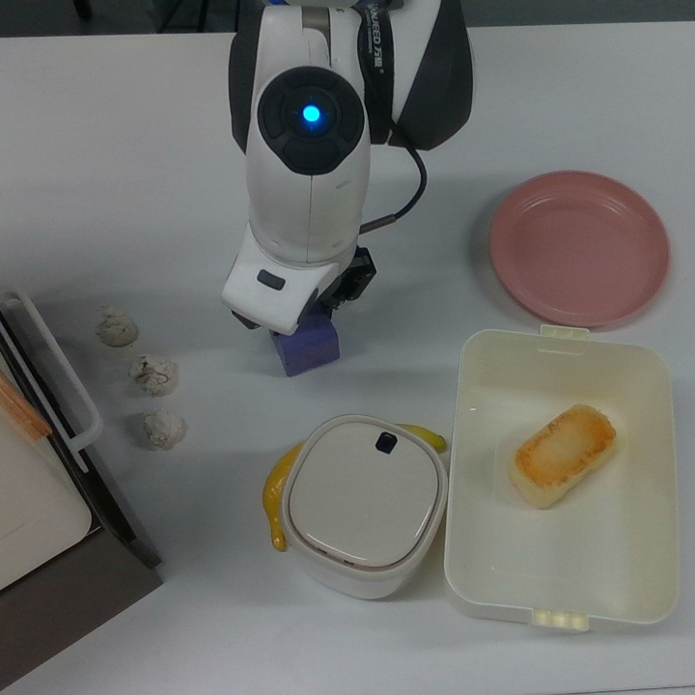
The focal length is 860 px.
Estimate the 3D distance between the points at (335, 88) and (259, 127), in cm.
5.6
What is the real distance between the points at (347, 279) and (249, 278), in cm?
19.2
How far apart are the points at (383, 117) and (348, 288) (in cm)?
24.3
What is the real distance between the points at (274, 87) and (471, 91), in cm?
16.1
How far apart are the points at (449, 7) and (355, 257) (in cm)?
25.6
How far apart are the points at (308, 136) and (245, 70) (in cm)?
9.8
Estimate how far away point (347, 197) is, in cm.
58.4
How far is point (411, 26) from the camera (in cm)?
61.8
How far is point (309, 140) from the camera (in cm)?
54.6
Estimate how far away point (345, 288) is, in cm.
84.3
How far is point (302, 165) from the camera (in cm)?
54.9
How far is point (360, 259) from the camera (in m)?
0.802
